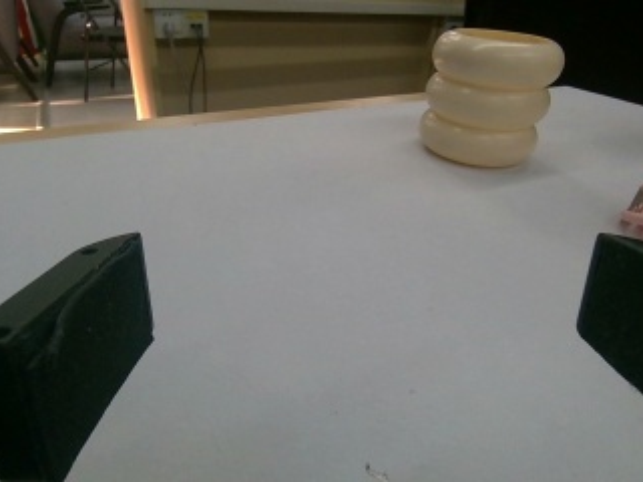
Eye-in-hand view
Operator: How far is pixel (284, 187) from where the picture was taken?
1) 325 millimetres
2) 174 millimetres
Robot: 1
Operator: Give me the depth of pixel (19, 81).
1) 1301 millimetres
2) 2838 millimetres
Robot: 2
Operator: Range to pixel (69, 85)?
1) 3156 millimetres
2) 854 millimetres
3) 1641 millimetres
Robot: 1
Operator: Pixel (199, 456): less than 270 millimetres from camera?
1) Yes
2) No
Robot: 1
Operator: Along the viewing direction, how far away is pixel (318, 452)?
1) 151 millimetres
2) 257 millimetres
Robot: 1
